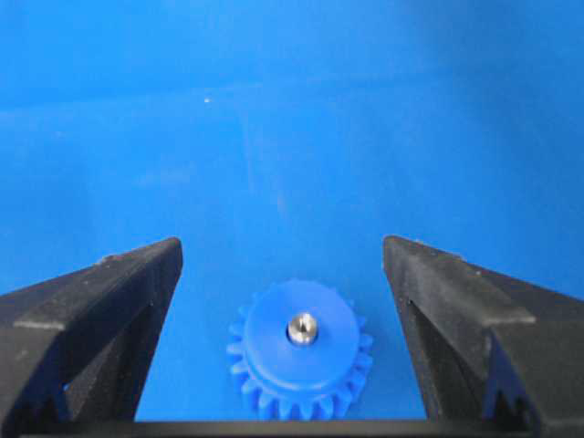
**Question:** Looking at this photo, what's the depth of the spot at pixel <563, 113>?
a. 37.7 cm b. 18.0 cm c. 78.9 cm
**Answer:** a. 37.7 cm

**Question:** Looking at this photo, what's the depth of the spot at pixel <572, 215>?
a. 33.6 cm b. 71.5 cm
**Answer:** a. 33.6 cm

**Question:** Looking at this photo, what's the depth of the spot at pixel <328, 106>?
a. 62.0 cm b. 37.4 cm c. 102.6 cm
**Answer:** b. 37.4 cm

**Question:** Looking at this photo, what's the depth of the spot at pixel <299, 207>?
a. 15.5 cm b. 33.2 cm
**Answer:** b. 33.2 cm

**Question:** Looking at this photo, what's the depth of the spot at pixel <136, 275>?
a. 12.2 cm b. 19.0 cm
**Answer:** a. 12.2 cm

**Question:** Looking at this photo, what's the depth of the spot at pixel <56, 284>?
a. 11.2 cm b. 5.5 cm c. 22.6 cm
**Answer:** a. 11.2 cm

